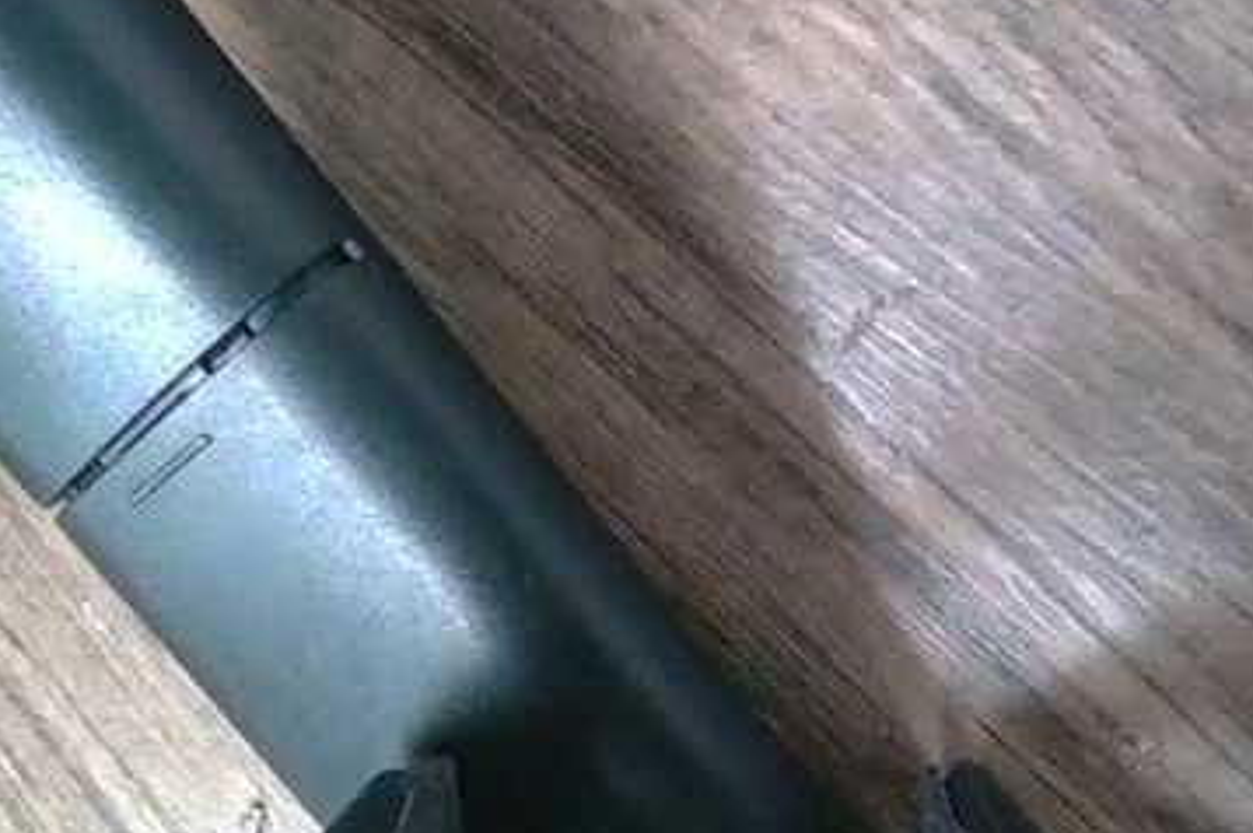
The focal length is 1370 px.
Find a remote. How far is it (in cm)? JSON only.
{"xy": [166, 285], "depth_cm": 8.6}
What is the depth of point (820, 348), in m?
0.095
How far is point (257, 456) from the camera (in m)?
0.089
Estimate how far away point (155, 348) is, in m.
0.087
